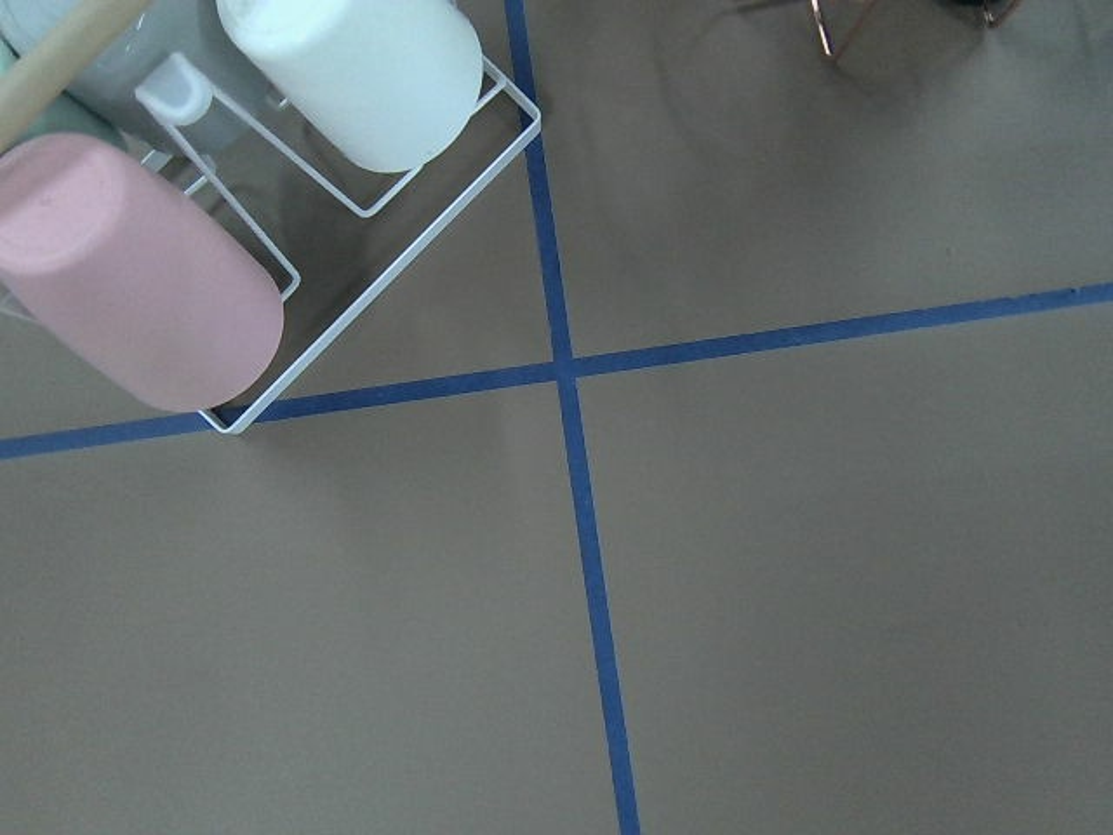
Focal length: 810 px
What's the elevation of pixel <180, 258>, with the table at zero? 12.6 cm.
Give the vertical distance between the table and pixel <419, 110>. 10.8 cm.
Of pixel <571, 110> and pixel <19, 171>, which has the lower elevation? Pixel <571, 110>.
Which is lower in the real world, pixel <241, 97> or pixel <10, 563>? Pixel <10, 563>.
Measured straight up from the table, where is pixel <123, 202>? 15.1 cm.
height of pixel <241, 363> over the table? 7.7 cm.
